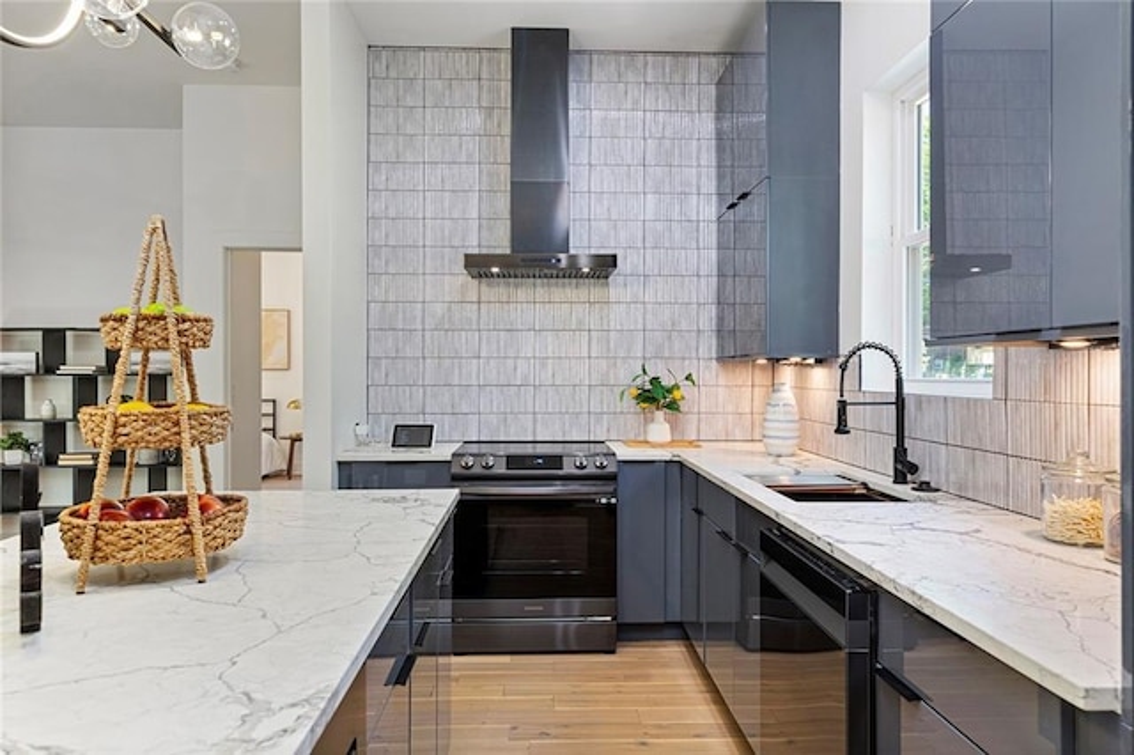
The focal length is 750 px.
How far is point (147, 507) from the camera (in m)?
1.34
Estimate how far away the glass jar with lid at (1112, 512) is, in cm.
146.7
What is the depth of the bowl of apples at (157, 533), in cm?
125.9
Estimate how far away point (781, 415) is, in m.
3.25
